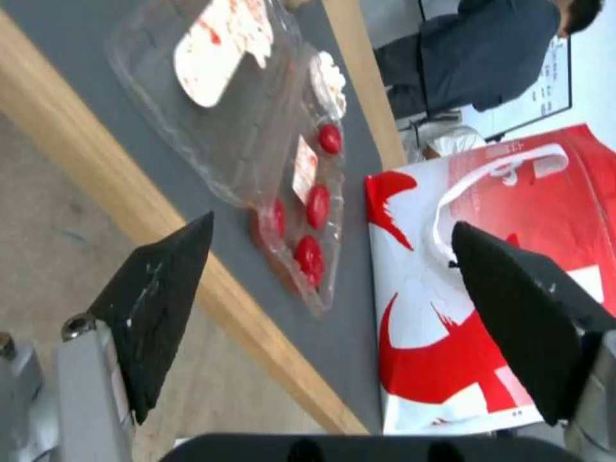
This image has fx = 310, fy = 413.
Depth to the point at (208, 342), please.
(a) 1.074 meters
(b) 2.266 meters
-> (a) 1.074 meters
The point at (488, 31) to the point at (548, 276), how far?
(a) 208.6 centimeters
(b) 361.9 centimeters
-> (a) 208.6 centimeters
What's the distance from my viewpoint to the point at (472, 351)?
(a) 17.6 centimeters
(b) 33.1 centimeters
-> (b) 33.1 centimeters
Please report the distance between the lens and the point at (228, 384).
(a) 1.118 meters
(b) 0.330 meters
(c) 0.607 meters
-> (a) 1.118 meters
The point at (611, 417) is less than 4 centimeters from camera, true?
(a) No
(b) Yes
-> (a) No
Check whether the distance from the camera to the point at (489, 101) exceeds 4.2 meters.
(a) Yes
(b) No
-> (b) No
